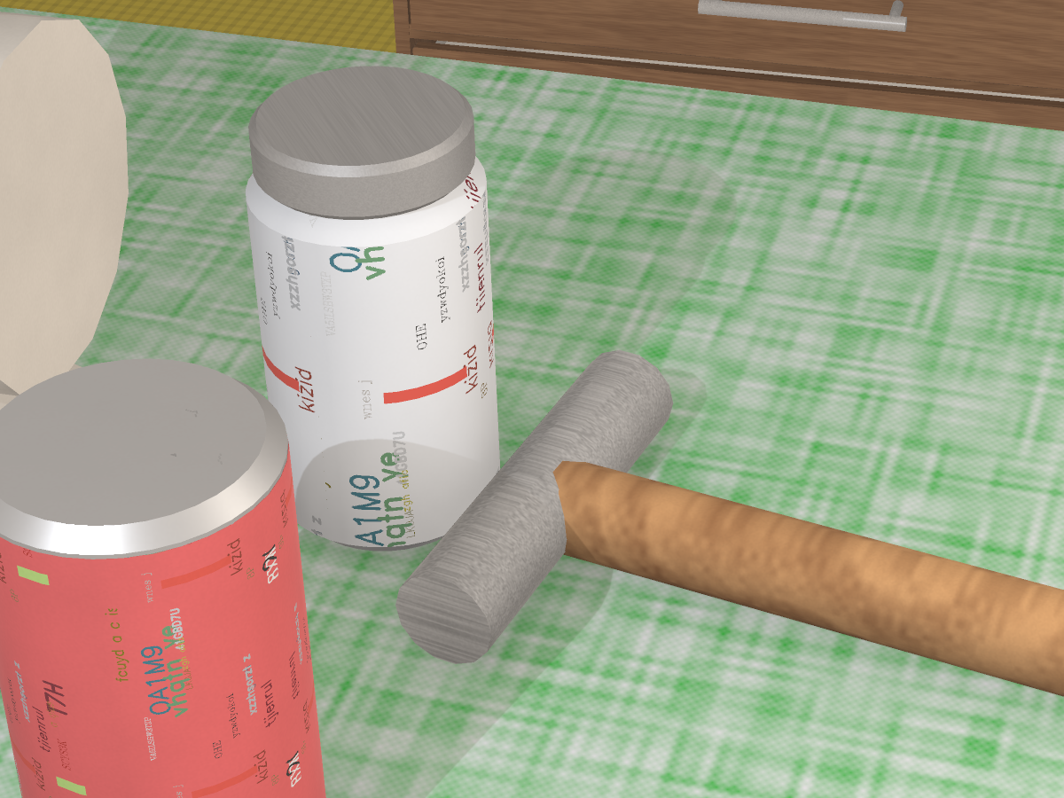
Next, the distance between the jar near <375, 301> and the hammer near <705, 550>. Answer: 10.4 cm
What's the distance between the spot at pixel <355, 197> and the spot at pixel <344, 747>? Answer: 13.3 cm
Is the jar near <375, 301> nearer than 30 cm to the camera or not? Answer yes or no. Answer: no
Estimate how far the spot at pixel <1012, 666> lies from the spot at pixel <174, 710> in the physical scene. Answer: 21.3 cm
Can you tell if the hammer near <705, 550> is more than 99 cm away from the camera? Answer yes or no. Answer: no
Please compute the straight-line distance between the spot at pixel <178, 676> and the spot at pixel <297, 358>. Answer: 15.1 cm
